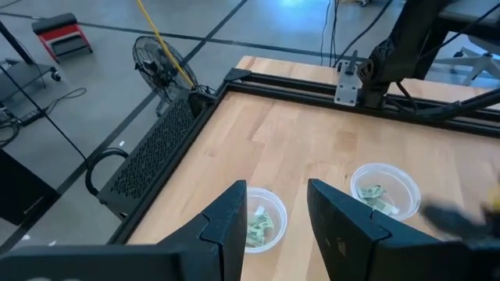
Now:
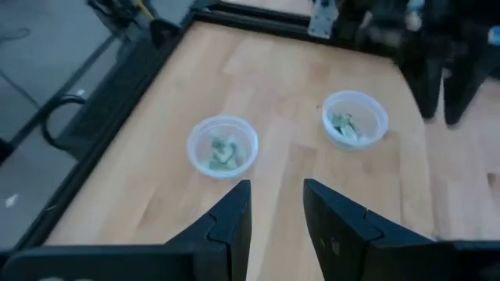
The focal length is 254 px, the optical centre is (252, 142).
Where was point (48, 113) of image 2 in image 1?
[92, 165]
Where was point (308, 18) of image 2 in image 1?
[334, 87]
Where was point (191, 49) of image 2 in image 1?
[223, 118]
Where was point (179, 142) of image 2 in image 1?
hidden
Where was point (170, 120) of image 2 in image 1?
[203, 189]
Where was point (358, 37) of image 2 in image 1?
[384, 106]
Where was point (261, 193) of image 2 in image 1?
[289, 269]
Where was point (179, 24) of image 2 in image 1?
[214, 95]
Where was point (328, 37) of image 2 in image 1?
[354, 105]
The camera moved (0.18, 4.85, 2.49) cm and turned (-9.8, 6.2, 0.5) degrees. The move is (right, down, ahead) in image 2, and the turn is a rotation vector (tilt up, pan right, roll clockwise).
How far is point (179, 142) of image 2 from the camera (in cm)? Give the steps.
In image 1: hidden, so can't triangulate
Estimated depth: about 44.6 cm
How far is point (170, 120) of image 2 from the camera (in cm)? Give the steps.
In image 1: (203, 189)
Lens distortion: small
Corrected for the turn = (203, 189) rotated by (9.8, -6.2, -0.5) degrees = (175, 146)
Shift in y = 146 - 120 = 26 px
Pixels from centre = 146 - 142 = 4 px
Depth = (focal length * move down - pixels from centre * move ahead) / shift = (254 * 4.85 - 4 * 2.49) / 26 = (1231.9 - 9.96) / 26 = 1221.94 / 26 = 47.0 cm
